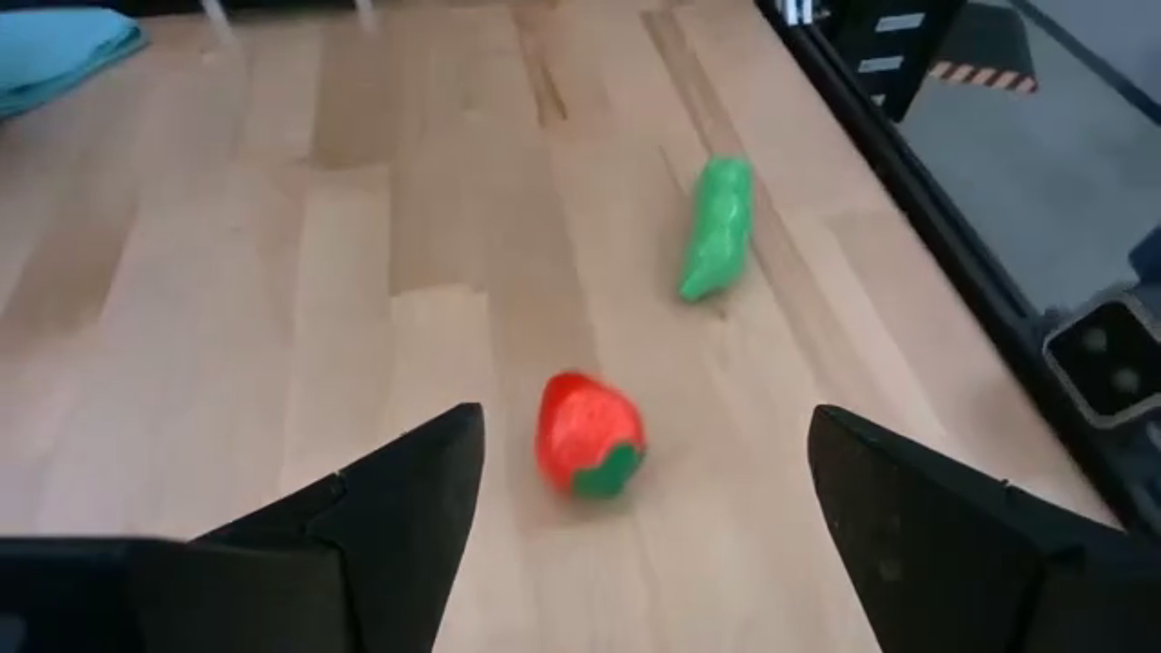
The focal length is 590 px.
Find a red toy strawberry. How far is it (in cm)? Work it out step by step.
Position in the image: (590, 434)
Edges: (584, 496), (598, 383)
Span in pixels = √((598 - 584)² + (496 - 383)²) = 114 px
Physical span ≈ 4.2 cm
Depth = focal length × physical span / span in pixels = 590 × 4.2 / 114 = 21.7 cm
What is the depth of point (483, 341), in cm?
27.9
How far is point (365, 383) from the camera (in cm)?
26.6
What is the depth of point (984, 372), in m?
0.273
